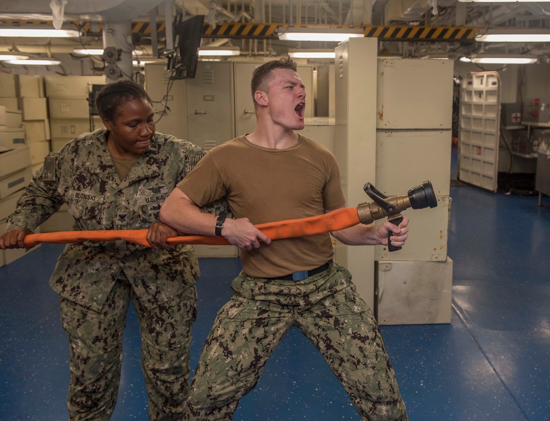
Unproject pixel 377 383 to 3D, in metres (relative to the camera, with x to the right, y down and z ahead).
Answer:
(0.39, 0.66, 1.98)

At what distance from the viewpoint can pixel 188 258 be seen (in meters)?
2.53

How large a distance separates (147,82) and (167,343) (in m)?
4.44

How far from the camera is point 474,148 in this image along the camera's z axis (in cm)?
1024

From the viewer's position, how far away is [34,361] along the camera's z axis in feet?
12.0

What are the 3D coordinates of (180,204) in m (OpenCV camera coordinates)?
(-0.38, -0.02, 2.10)

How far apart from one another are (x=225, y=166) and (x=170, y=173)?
1.29ft

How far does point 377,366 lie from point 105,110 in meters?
1.57

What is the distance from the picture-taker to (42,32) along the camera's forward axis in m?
5.88

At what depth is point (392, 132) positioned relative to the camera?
396 cm

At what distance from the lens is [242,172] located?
6.90 feet

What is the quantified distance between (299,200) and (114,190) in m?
0.85

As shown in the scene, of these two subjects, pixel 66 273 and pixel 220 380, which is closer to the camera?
pixel 220 380

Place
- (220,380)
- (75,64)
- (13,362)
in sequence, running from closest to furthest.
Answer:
(220,380)
(13,362)
(75,64)

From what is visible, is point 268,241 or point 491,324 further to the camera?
point 491,324

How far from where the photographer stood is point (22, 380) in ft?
11.1

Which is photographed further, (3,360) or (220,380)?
(3,360)

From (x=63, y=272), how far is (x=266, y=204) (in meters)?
1.00

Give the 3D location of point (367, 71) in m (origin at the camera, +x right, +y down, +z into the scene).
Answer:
(0.68, -1.02, 3.79)

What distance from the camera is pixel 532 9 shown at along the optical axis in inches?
249

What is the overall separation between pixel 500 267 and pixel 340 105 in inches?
109

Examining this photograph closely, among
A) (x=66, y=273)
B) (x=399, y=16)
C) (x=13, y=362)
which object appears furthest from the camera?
(x=399, y=16)

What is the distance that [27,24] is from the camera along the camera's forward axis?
6.86m
